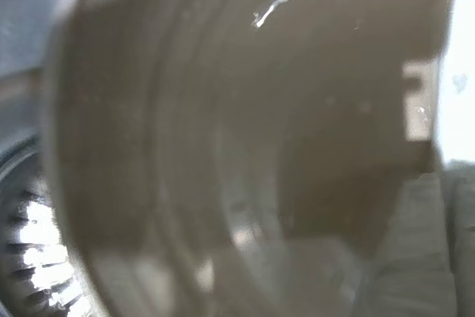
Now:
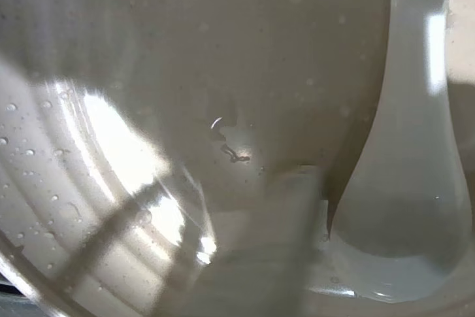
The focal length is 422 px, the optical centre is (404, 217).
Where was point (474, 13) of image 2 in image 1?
out of view
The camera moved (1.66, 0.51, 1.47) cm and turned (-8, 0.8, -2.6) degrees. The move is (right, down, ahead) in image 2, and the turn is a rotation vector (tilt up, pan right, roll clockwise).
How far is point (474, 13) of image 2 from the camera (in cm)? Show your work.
Same point in image 1: out of view, so can't triangulate
Depth ≈ 12.1 cm
